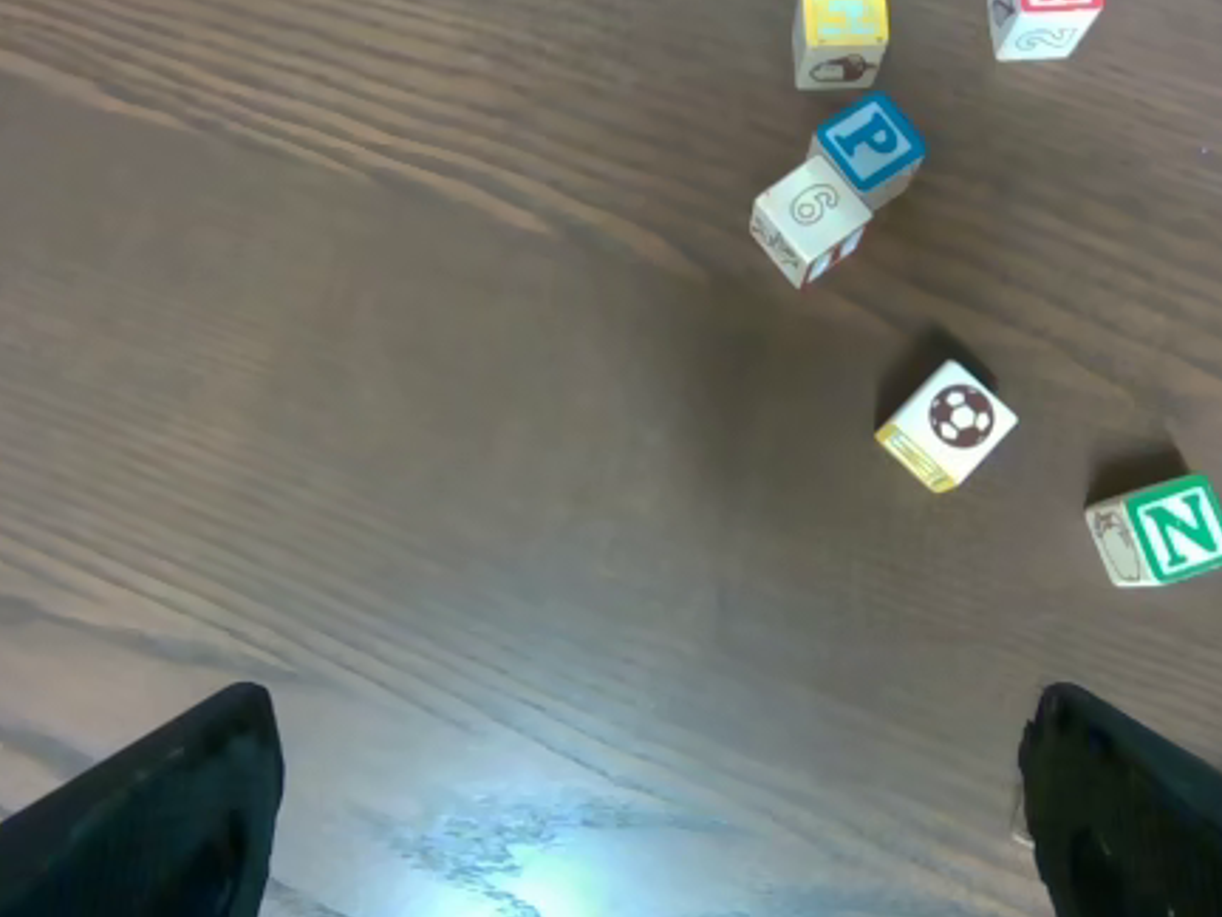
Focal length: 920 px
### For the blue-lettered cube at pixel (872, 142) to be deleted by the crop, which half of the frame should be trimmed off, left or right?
Right.

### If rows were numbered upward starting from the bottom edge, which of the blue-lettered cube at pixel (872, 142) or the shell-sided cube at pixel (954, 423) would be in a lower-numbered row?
The shell-sided cube.

